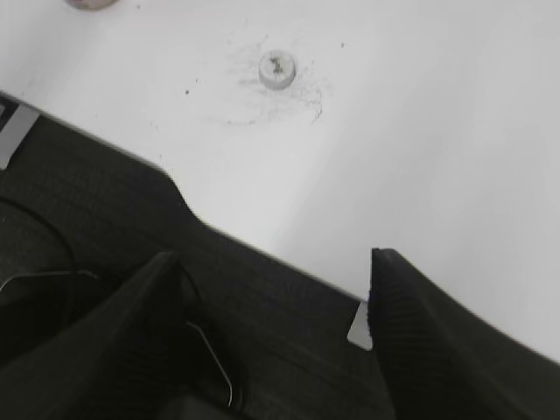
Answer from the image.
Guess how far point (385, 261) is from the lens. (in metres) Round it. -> 0.11 m
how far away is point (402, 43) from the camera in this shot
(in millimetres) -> 372 mm
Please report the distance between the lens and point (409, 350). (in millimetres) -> 91 mm
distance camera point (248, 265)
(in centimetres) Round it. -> 111 cm
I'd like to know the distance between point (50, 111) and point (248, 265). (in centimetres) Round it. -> 81 cm
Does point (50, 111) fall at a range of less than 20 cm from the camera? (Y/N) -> N
